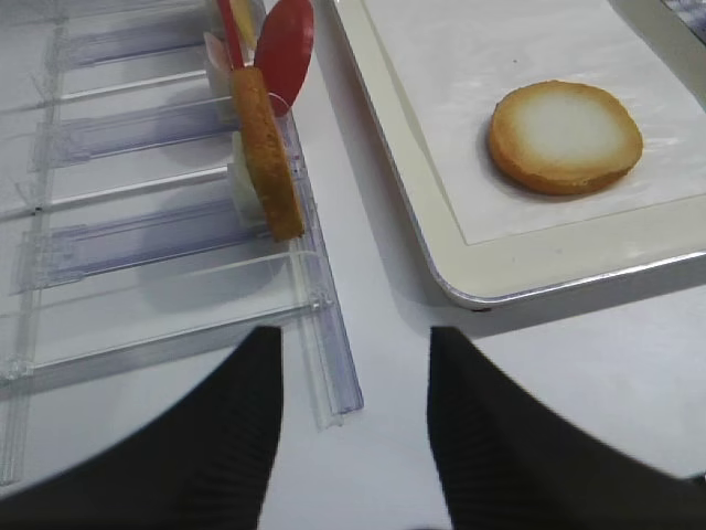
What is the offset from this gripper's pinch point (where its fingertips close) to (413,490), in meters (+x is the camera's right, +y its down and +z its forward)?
(0.027, 0.091, 0.138)

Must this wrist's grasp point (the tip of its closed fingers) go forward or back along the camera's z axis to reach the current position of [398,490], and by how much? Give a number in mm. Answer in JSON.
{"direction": "forward", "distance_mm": 138}

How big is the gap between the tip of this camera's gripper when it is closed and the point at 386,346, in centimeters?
18.3

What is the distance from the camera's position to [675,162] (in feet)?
1.197

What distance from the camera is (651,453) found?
266 millimetres

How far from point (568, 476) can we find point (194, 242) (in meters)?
0.308

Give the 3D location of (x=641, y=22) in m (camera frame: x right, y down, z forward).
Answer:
(0.236, -0.178, 0.448)

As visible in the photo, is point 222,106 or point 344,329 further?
point 222,106

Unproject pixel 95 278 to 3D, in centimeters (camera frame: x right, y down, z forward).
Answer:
(-15.7, 2.4, 33.0)

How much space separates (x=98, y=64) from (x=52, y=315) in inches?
8.93

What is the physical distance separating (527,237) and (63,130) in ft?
1.109

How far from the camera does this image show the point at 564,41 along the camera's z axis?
43.9 centimetres

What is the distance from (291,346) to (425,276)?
0.089 metres

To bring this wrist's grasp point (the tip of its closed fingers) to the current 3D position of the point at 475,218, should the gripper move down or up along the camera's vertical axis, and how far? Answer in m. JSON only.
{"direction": "up", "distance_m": 0.042}

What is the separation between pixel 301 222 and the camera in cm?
29.6

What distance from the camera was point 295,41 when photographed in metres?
0.359

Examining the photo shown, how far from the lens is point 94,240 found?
34.6 cm

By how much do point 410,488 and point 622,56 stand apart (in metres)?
0.360

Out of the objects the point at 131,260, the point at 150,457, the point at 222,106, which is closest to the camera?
the point at 150,457

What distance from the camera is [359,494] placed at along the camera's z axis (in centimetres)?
25.9

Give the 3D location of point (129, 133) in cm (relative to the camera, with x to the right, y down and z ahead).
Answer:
(-16.5, -7.8, 39.9)

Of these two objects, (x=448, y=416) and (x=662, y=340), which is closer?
(x=448, y=416)

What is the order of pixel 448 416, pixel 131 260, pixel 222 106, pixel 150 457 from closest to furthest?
pixel 150 457 → pixel 448 416 → pixel 131 260 → pixel 222 106

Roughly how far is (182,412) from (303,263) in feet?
0.824

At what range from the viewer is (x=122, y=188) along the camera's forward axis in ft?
1.212

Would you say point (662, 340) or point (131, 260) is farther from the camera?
point (131, 260)

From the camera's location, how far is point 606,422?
274 mm
